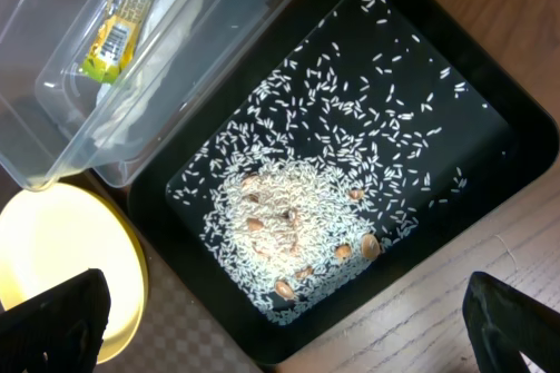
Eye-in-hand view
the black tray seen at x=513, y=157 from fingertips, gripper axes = right 6.3 inches, then down 0.9 inches, then forward 6.3 inches
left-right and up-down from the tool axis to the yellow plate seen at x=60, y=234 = left 9.0 inches, then down 5.5 inches
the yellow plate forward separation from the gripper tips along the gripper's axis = 9.2 inches
